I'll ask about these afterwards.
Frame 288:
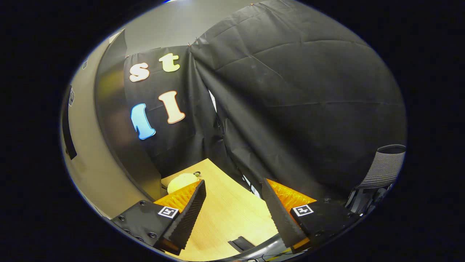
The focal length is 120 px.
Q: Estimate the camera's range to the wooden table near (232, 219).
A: Its depth is about 32.1 cm.
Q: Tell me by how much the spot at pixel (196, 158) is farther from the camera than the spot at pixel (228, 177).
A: 46.8 cm.
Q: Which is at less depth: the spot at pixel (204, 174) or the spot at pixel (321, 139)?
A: It's the spot at pixel (321, 139).
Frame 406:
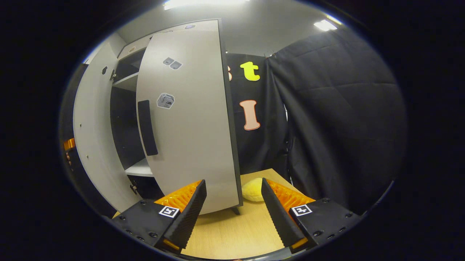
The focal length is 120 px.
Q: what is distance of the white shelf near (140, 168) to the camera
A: 34.4 cm.
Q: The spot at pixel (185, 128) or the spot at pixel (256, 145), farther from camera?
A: The spot at pixel (256, 145) is farther.
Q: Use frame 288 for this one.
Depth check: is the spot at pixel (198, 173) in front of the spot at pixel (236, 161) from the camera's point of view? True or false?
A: true
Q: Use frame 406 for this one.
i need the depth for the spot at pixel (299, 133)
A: About 88.9 cm from the camera.
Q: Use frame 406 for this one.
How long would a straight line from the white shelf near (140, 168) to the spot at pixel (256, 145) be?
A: ~96.0 cm
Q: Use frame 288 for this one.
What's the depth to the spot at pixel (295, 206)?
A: Estimated at 7.0 cm.
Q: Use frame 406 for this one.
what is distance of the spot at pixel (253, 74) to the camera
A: Depth: 106.7 cm.
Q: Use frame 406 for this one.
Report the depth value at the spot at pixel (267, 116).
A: It's about 112.2 cm away.
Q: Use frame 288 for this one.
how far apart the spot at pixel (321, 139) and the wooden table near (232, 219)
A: Somewhere around 56.7 cm.
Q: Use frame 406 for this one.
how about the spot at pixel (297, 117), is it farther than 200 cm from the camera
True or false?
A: false
